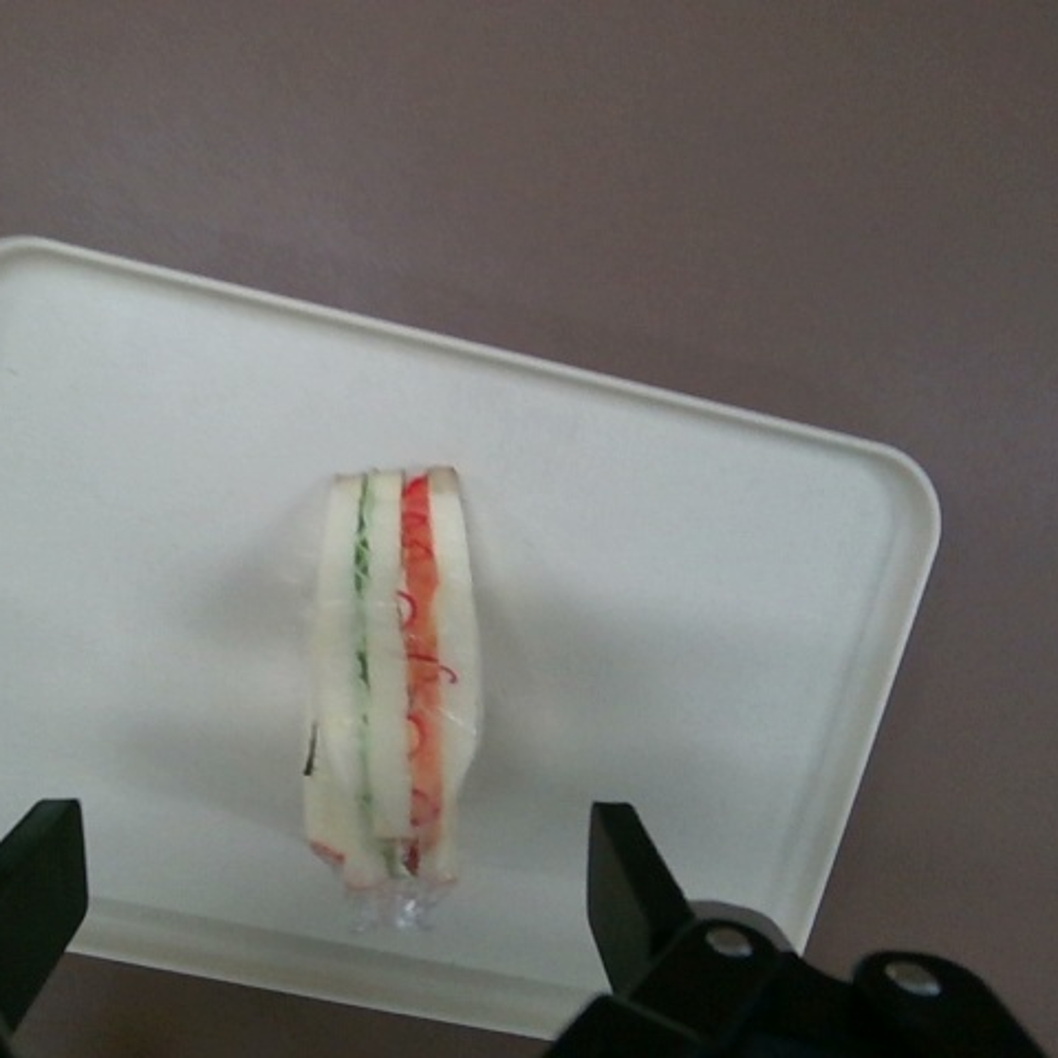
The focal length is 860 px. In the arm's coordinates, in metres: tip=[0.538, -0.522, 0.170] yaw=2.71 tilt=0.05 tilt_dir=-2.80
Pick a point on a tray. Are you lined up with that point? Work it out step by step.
Tray: pixel (95, 552)
Spot straight below the gripper: (354, 665)
Offset right in the picture ~ -0.098 m
Offset up in the picture ~ 0.029 m
Picture right, in the arm's axes = (cos(yaw), sin(yaw)) = (cos(2.71), sin(2.71)) = (-0.908, 0.418)
Picture up, in the arm's axes = (-sin(yaw), cos(yaw)) = (-0.418, -0.908)
Move = offset right * picture right + offset up * picture up = -0.098 * (-0.908, 0.418) + 0.029 * (-0.418, -0.908) = (0.077, -0.067) m
Goal = tip + move = (0.538, -0.522) + (0.077, -0.067) = (0.615, -0.589) m
Distance to move = sqrt(0.077**2 + (-0.067)**2) = 0.102 m
Lined up (within 0.02 m)? 0.102 >= 0.02, so no
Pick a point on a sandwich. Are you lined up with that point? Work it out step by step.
Sandwich: pixel (395, 671)
Spot straight below the gripper: (354, 665)
Offset right in the picture ~ 0.013 m
Offset up in the picture ~ -0.002 m
Picture right, in the arm's axes = (cos(yaw), sin(yaw)) = (cos(2.71), sin(2.71)) = (-0.908, 0.418)
Picture up, in the arm's axes = (-sin(yaw), cos(yaw)) = (-0.418, -0.908)
Move = offset right * picture right + offset up * picture up = 0.013 * (-0.908, 0.418) + (-0.002) * (-0.418, -0.908) = (-0.011, 0.007) m
Goal = tip + move = (0.538, -0.522) + (-0.011, 0.007) = (0.527, -0.515) m
Distance to move = sqrt((-0.011)**2 + 0.007**2) = 0.013 m
Lined up (within 0.02 m)? 0.013 < 0.02, so yes
